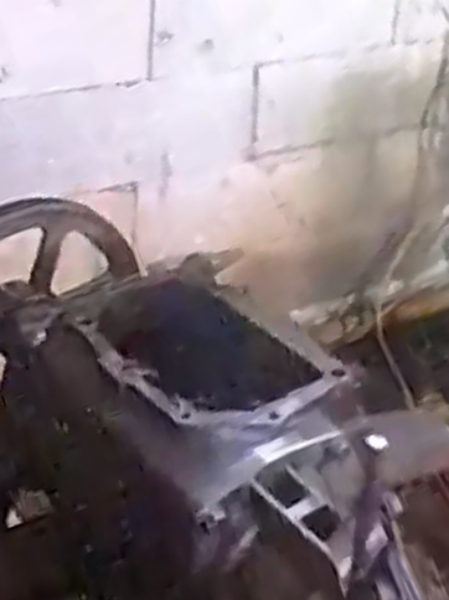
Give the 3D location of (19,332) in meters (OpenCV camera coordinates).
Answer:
(-0.160, 0.025, 0.756)

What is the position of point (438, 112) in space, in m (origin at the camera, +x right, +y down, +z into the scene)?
(0.465, -0.406, 2.061)

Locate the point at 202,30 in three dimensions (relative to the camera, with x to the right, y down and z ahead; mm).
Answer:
(-38, -483, 1676)

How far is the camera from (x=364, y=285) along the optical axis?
2.202 meters

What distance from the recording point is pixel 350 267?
217.7 centimetres

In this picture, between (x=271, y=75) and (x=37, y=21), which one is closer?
(x=37, y=21)

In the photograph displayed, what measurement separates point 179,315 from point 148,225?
106.3 cm

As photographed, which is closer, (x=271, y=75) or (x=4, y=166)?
(x=4, y=166)

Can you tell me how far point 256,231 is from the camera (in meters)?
2.006

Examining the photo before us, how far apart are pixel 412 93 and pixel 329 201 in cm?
28.9

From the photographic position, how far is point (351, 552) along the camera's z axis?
1.971ft

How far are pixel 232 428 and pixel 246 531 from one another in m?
0.062

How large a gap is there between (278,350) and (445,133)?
1.427 m

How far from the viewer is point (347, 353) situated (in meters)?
2.237

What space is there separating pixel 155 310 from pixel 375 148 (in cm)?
136.9

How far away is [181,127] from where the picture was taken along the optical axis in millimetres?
1736

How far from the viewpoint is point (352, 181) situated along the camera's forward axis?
2052 millimetres

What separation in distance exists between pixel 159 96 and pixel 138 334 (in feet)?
3.317

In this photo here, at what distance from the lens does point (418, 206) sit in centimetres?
215.7

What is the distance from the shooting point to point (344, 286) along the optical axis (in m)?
2.196

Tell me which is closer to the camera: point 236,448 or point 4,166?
point 236,448

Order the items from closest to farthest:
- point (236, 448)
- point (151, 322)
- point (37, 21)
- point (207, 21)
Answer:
point (236, 448), point (151, 322), point (37, 21), point (207, 21)

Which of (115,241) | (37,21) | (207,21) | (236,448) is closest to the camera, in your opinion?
(236,448)
